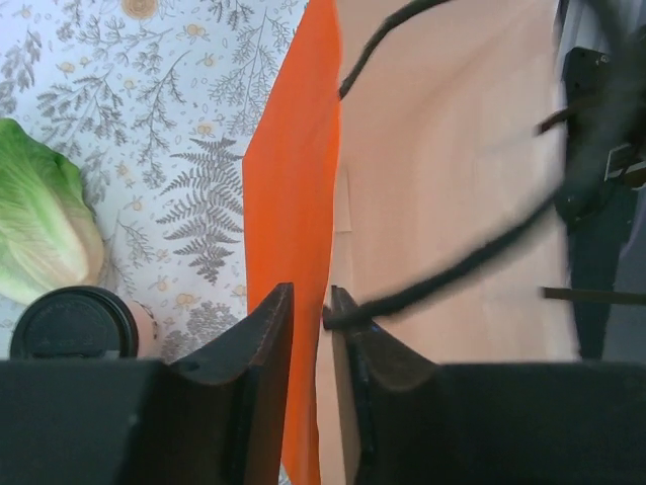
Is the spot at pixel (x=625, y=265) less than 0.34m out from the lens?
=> no
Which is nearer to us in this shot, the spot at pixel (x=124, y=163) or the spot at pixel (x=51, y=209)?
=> The spot at pixel (x=51, y=209) is in front.
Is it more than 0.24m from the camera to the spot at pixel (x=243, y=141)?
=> yes
